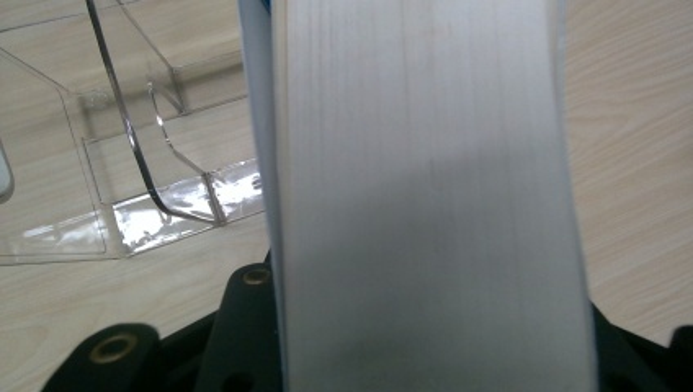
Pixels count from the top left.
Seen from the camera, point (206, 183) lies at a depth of 29.6 cm.
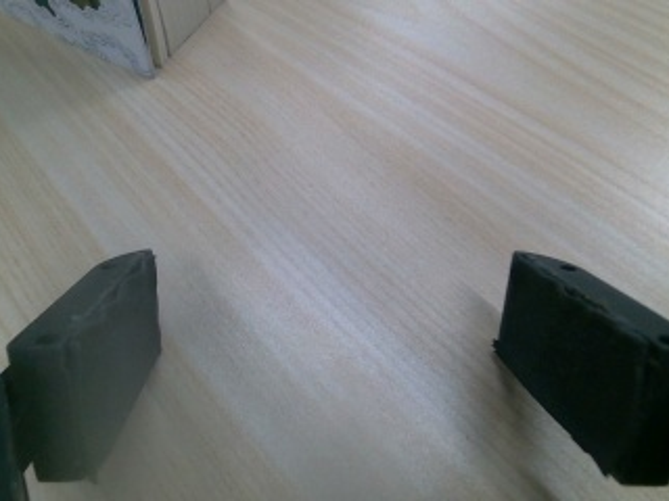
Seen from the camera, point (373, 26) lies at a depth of 16.0 cm.
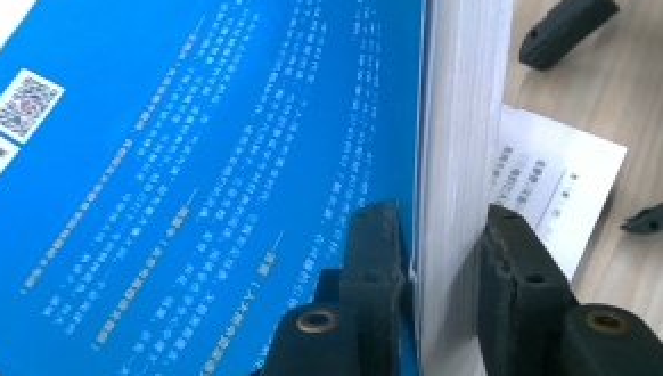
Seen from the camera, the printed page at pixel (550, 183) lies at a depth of 16.9 cm.
